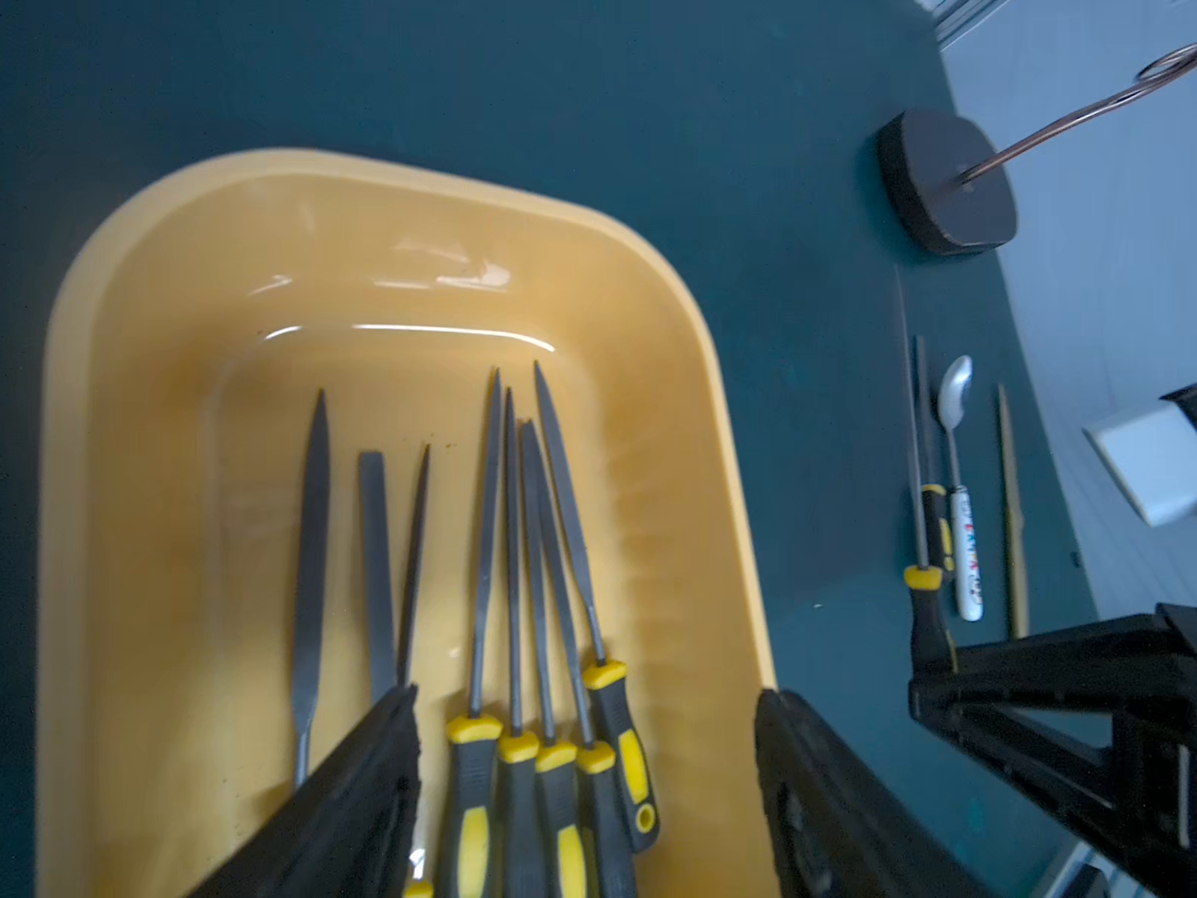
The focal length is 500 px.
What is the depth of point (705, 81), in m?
0.31
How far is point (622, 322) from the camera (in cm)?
19.2
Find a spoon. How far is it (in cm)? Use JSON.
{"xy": [958, 376], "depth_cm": 37.5}
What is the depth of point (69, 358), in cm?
8.8
